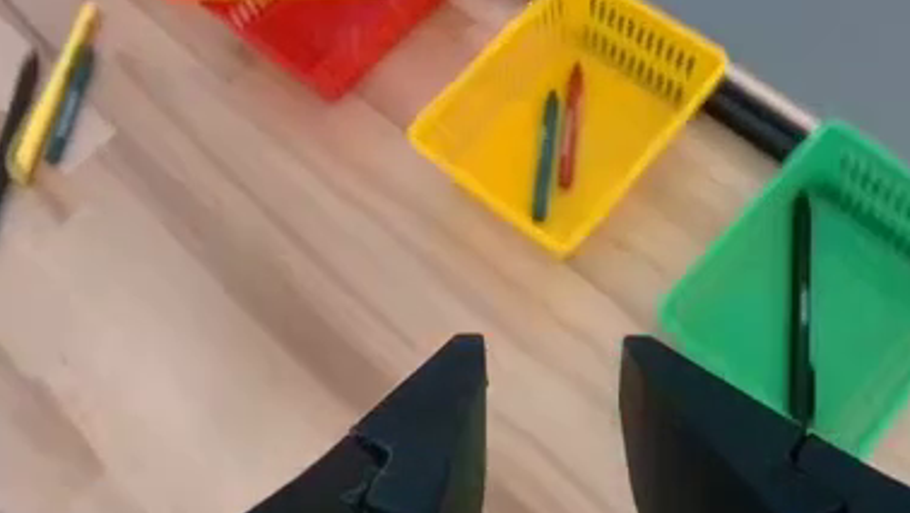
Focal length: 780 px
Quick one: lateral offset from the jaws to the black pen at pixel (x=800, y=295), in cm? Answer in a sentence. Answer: The side offset from the fingertips to the black pen at pixel (x=800, y=295) works out to 16.2 cm to the right.
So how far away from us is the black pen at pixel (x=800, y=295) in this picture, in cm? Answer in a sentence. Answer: The scene depth at the black pen at pixel (x=800, y=295) is 43.0 cm.
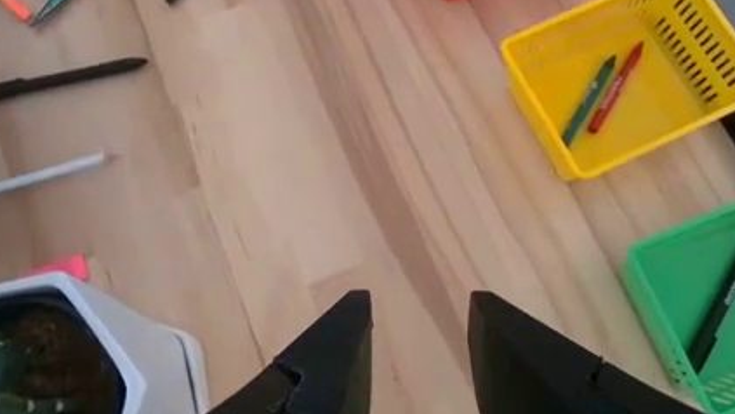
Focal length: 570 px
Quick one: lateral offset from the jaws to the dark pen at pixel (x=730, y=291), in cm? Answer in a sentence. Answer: The side offset from the fingertips to the dark pen at pixel (x=730, y=291) works out to 23.9 cm to the right.
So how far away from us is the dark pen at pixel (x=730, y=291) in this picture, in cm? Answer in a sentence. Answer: The scene depth at the dark pen at pixel (x=730, y=291) is 39.0 cm.
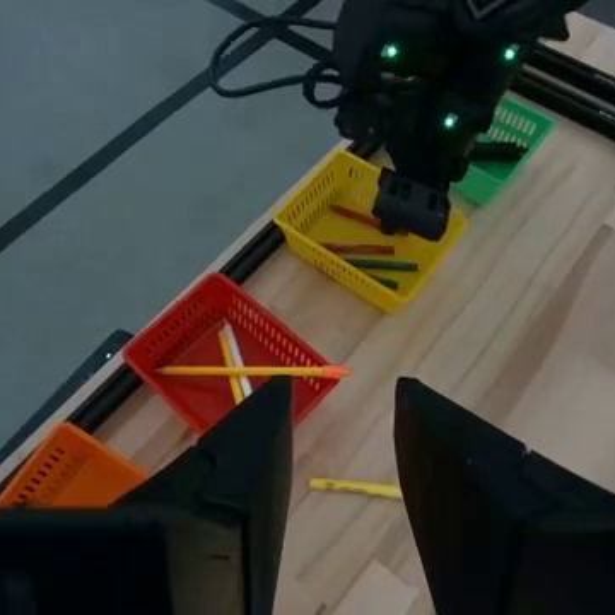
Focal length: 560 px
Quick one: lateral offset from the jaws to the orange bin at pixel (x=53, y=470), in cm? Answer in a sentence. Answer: The side offset from the fingertips to the orange bin at pixel (x=53, y=470) works out to 21.1 cm to the left.
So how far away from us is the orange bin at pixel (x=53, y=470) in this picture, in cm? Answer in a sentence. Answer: The scene depth at the orange bin at pixel (x=53, y=470) is 44.1 cm.
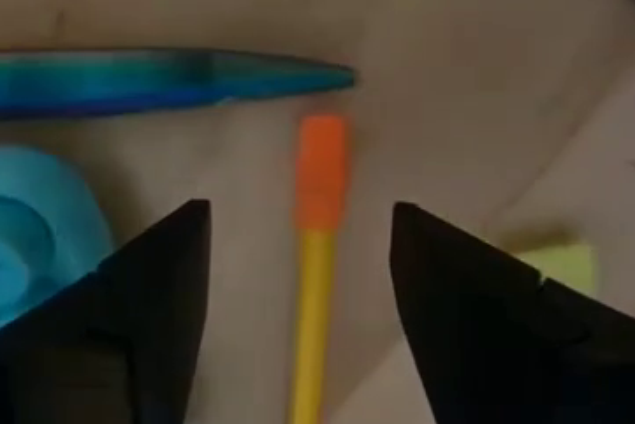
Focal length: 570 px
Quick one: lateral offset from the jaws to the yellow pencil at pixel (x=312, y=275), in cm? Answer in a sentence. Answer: The side offset from the fingertips to the yellow pencil at pixel (x=312, y=275) works out to 0.3 cm to the right.
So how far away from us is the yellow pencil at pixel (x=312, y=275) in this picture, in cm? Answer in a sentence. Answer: The scene depth at the yellow pencil at pixel (x=312, y=275) is 13.2 cm.
